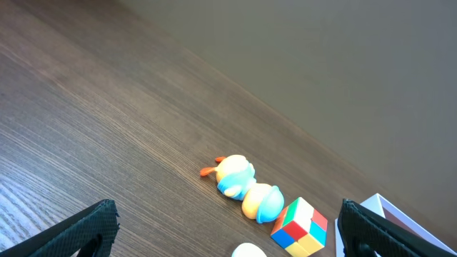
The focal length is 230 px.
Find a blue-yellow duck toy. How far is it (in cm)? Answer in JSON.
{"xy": [260, 196], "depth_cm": 30.2}
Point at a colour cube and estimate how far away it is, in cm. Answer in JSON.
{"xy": [298, 233], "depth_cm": 28.9}
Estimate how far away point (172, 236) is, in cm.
24.6
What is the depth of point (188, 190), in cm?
29.8
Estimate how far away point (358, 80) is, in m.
0.55
